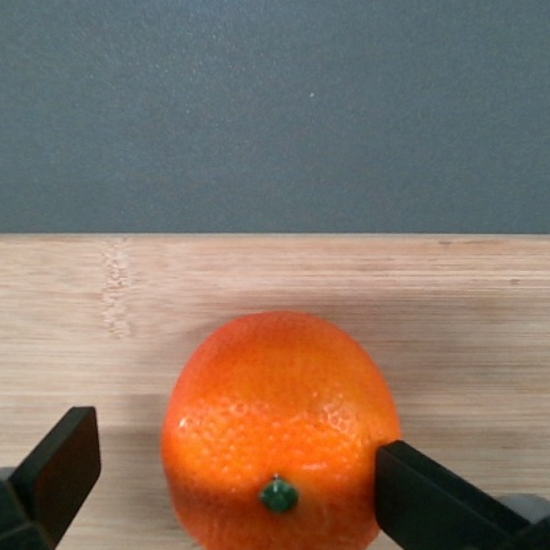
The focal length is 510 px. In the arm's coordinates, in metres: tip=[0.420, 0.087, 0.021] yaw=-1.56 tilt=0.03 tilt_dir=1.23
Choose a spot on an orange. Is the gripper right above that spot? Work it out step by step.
Orange: at (279, 431)
Going straight down, the gripper lands at: (249, 438)
Gap right in the picture ~ 0.012 m
Gap up in the picture ~ 0.019 m
Picture right, in the arm's axes = (cos(yaw), sin(yaw)) = (cos(-1.56), sin(-1.56)) = (0.011, -1.000)
Picture up, in the arm's axes = (-sin(yaw), cos(yaw)) = (1.000, 0.011)
Move = gap right * picture right + gap up * picture up = 0.012 * (0.011, -1.000) + 0.019 * (1.000, 0.011) = (0.019, -0.012) m
Target = tip + move = (0.420, 0.087) + (0.019, -0.012) = (0.439, 0.075) m
Length of the move = sqrt(0.019**2 + (-0.012)**2) = 0.022 m
Lined up (within 0.02 m)? 0.022 >= 0.02, so no
